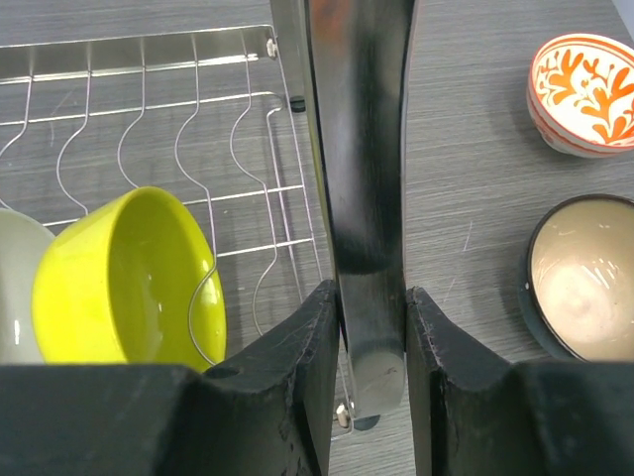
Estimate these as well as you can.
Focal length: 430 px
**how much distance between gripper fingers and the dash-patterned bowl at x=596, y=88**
34.2 centimeters

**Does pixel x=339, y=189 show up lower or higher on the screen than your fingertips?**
higher

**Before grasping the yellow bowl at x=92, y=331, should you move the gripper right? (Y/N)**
N

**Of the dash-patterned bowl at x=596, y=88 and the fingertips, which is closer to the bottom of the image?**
the fingertips

